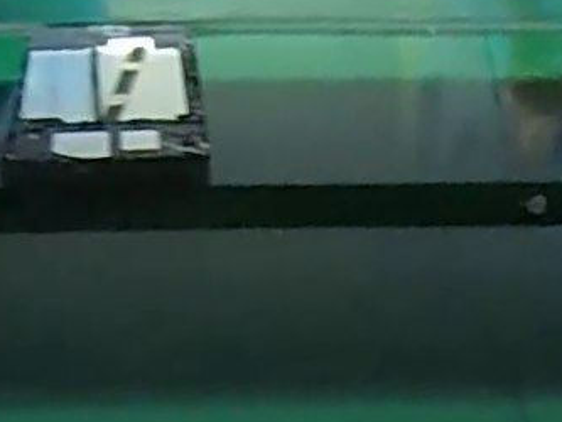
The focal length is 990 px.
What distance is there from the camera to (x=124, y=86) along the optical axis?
2.714ft

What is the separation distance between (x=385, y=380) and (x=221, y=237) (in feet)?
0.485

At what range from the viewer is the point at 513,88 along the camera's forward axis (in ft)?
4.341

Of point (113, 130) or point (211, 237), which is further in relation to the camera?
point (113, 130)

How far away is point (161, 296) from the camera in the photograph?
2.239ft

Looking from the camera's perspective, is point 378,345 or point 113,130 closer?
point 378,345

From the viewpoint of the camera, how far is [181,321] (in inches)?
26.86

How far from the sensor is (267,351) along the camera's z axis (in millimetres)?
684

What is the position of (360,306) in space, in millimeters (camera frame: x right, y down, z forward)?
(54, 65, 684)

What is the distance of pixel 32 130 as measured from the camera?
29.46 inches

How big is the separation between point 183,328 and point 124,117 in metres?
0.198

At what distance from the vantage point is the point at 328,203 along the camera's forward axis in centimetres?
79.2

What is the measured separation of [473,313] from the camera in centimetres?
68.5

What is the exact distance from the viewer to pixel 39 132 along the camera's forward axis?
0.746 m

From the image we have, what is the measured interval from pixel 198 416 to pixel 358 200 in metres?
0.298

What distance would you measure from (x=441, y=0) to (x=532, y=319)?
2.825 feet

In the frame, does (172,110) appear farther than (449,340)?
Yes

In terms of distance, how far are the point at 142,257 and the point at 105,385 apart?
3.58 inches

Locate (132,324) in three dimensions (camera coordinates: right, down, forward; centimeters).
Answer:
(-10.2, 7.9, 67.9)

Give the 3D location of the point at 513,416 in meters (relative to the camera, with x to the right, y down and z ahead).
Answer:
(0.127, 0.113, 0.558)

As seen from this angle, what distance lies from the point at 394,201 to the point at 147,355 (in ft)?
0.780
